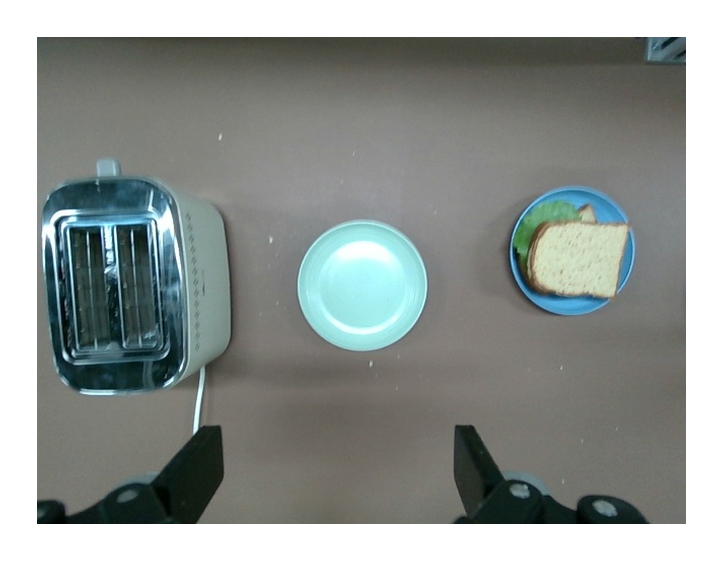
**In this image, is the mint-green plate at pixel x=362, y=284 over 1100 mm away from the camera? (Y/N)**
N

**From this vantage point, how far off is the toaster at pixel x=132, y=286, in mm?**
461 mm

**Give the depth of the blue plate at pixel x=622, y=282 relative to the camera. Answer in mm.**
614 mm

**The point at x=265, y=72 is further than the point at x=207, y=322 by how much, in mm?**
97 mm

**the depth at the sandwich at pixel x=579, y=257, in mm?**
568 mm

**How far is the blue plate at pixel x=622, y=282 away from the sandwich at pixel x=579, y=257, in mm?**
111 mm

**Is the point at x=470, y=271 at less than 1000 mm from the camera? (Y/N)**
Y

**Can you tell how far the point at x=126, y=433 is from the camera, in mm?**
627 mm

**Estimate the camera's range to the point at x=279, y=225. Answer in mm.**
620 mm

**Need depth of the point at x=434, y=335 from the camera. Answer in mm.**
635 mm

